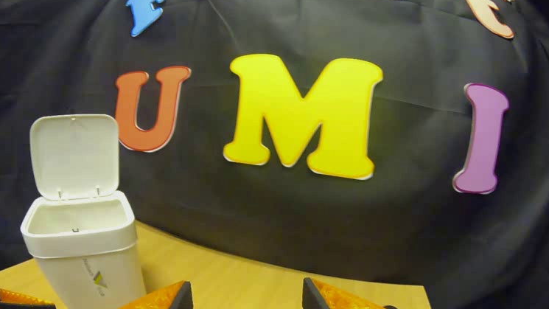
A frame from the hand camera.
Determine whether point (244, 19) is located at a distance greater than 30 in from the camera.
No

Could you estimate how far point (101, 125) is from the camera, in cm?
39.1 cm

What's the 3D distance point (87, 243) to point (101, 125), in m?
0.288 m

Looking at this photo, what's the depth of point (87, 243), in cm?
22.6 cm

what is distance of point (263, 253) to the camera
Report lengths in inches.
23.1 in

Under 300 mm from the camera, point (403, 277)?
No

